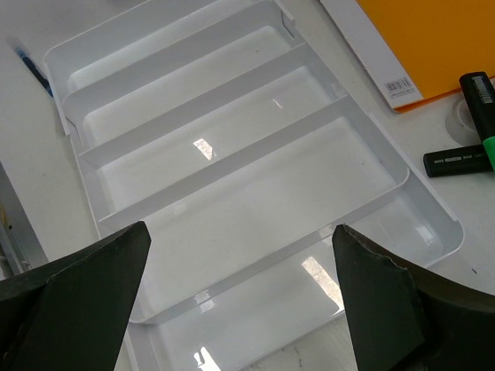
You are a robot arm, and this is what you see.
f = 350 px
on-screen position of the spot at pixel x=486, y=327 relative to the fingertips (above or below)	Below.
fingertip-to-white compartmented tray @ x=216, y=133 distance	239 mm.
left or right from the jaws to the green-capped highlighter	Right.
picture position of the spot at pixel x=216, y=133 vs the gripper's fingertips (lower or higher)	Higher.
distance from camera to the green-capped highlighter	296 mm.
